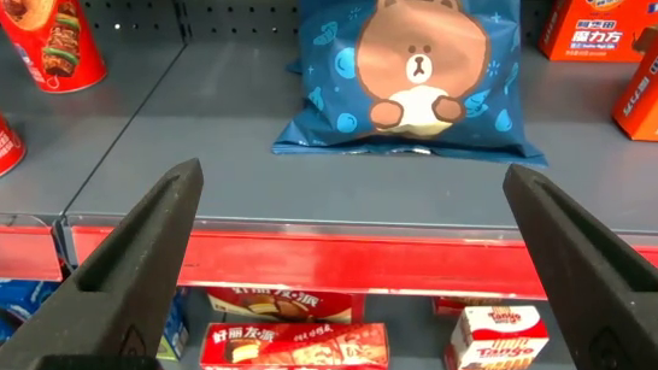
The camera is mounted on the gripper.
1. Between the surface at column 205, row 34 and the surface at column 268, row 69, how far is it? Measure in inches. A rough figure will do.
4 inches
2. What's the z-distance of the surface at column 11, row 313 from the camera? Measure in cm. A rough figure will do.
56 centimeters
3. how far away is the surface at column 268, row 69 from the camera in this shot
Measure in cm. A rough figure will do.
44 centimeters
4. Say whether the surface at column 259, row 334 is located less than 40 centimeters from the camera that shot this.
Nope
